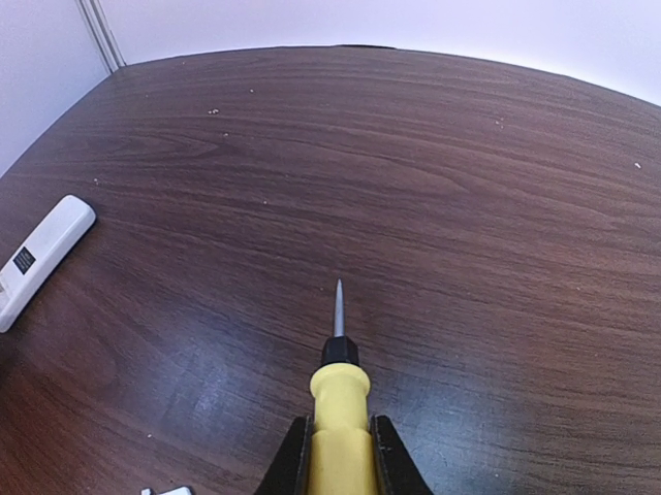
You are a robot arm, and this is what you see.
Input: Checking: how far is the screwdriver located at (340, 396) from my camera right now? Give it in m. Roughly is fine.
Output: 0.09 m.
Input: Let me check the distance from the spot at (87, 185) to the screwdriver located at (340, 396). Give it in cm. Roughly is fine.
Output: 33 cm.
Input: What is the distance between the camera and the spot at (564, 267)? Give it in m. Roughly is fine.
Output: 0.18 m.
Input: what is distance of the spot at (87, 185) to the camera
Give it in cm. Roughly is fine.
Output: 29 cm.
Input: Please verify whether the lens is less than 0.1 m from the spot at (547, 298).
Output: No.
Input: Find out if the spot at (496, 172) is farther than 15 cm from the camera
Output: Yes.
